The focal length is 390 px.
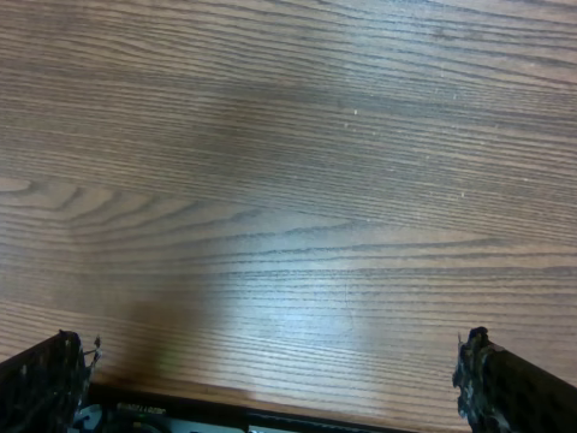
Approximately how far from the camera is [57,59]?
0.27 meters

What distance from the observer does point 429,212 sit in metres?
0.29

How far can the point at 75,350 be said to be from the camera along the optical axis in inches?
3.58

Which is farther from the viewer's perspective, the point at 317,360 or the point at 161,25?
the point at 317,360

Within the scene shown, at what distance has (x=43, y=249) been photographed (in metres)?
0.33

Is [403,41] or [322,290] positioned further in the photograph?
[322,290]

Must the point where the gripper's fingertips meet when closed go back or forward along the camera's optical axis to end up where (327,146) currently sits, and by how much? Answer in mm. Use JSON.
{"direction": "forward", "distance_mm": 183}

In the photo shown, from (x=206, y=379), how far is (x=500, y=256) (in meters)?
0.28

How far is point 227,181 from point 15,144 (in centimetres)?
16.8

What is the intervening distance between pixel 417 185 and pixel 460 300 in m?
0.10

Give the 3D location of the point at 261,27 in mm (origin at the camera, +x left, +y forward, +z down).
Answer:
(18, 253, -123)

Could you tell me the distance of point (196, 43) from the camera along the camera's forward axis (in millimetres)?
259

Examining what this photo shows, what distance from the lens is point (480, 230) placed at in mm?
294

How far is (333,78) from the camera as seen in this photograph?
0.26 meters

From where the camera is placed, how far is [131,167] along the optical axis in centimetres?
29.4

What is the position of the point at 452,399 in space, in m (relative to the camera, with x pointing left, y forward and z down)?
(-0.148, 0.355, 0.166)

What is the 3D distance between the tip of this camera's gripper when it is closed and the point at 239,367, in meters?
0.29

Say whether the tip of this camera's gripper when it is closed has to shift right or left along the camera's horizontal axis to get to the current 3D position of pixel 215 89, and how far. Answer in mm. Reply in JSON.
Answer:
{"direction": "left", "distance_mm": 47}

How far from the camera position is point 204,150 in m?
0.28

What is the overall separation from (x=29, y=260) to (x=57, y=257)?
0.03m

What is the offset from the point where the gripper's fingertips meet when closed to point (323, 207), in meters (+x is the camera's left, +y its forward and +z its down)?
(-0.030, 0.200, -0.041)

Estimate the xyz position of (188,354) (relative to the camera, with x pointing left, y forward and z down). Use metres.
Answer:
(0.093, 0.357, 0.127)

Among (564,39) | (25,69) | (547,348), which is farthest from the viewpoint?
(547,348)

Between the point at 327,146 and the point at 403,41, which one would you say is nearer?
the point at 403,41

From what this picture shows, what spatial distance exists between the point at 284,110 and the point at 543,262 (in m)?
0.23

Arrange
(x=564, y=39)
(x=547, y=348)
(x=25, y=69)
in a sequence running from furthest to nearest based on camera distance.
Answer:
1. (x=547, y=348)
2. (x=25, y=69)
3. (x=564, y=39)

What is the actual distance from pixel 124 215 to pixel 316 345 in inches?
7.73
